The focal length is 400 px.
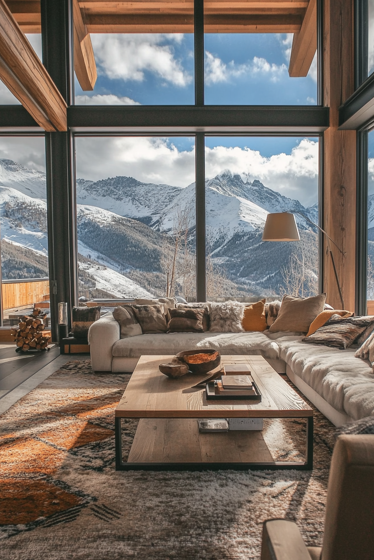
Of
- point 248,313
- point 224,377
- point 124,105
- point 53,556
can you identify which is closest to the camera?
point 53,556

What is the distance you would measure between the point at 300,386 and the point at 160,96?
446cm

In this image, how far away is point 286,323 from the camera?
14.5 feet

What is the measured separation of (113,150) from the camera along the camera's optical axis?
5917 mm

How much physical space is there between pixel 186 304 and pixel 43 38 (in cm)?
416

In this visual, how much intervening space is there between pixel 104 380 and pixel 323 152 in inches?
171

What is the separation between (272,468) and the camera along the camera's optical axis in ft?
7.03

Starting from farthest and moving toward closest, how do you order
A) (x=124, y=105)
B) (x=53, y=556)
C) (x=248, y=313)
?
(x=124, y=105)
(x=248, y=313)
(x=53, y=556)

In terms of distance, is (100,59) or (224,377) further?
(100,59)

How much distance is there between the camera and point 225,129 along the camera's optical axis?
5.72m

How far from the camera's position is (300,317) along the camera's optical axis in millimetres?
4372

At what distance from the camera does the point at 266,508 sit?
5.92 ft

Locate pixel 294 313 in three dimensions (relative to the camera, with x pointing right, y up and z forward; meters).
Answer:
(1.19, -0.37, 4.43)

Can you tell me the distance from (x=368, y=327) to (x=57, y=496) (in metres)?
2.82

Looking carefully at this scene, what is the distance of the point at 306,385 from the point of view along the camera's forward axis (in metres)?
3.23

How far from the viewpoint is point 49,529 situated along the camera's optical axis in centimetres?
166

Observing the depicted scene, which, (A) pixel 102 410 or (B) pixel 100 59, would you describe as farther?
(B) pixel 100 59

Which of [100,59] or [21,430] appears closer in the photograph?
[21,430]

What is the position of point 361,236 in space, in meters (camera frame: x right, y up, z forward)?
(2.35, 0.59, 5.41)

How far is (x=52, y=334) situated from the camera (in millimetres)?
5824

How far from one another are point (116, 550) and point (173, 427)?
1049mm

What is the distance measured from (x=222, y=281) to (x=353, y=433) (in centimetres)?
509

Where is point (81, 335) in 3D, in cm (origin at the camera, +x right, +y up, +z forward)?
(-134, -71, 511)
